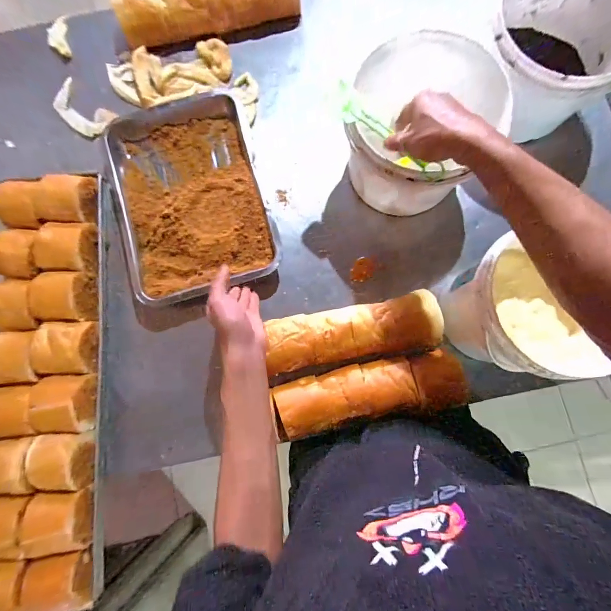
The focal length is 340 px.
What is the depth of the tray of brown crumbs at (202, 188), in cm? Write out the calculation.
Endpoints: (154, 106), (207, 292)
True span: about 34.5 cm
Apparent span = sqrt((207 - 154)^2 + (292 - 106)^2) = 193 px
Distance = focal length * true span / apparent span = 340 * 34.5 / 193 = 60.8 cm
